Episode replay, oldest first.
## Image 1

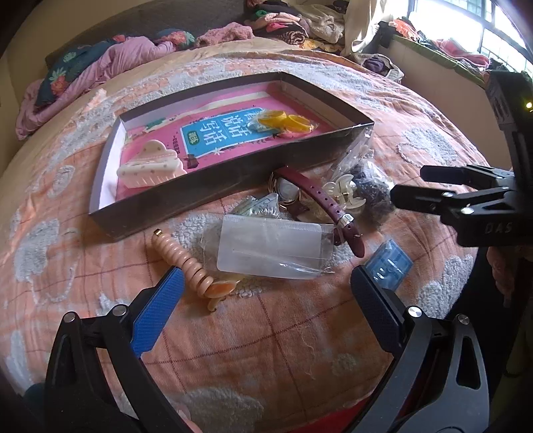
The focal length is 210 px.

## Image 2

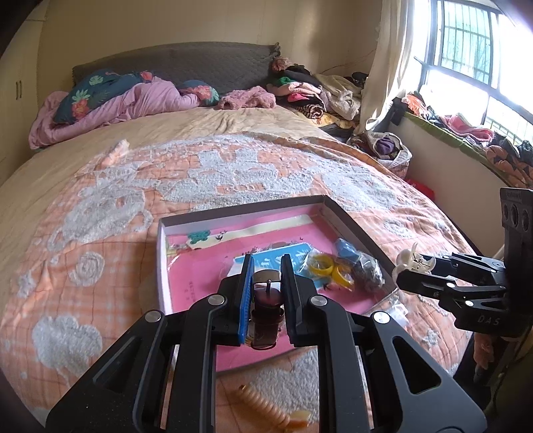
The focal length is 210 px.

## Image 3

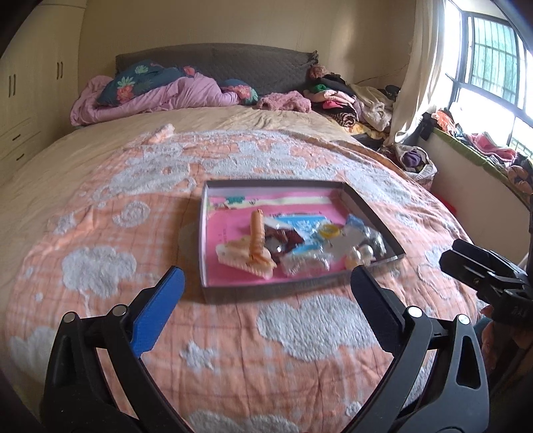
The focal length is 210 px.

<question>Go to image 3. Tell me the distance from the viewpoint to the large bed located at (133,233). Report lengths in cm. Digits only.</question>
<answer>28.5</answer>
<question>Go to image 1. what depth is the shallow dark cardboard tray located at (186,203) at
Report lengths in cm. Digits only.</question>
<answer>16.4</answer>
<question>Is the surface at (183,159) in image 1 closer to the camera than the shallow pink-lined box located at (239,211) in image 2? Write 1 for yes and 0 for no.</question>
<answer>1</answer>
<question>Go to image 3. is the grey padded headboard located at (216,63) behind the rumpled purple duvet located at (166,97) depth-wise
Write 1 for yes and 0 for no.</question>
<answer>1</answer>
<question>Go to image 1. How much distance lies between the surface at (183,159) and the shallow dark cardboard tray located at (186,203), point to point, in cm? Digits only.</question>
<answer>7.4</answer>
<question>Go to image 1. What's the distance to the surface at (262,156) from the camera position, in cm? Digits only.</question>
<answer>16.3</answer>
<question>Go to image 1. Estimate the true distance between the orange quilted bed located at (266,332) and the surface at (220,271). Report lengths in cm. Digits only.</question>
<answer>5.3</answer>
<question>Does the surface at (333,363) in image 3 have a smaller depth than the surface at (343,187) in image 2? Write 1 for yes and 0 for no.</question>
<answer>1</answer>
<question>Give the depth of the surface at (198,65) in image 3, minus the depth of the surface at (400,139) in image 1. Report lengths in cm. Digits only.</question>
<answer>128.5</answer>
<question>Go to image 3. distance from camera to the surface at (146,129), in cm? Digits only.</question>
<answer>79.1</answer>
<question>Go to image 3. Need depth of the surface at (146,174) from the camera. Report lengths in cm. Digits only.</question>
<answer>43.5</answer>
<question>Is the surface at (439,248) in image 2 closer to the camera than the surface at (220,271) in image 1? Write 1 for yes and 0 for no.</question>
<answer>0</answer>
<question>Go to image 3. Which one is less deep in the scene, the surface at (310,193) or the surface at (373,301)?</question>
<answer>surface at (373,301)</answer>
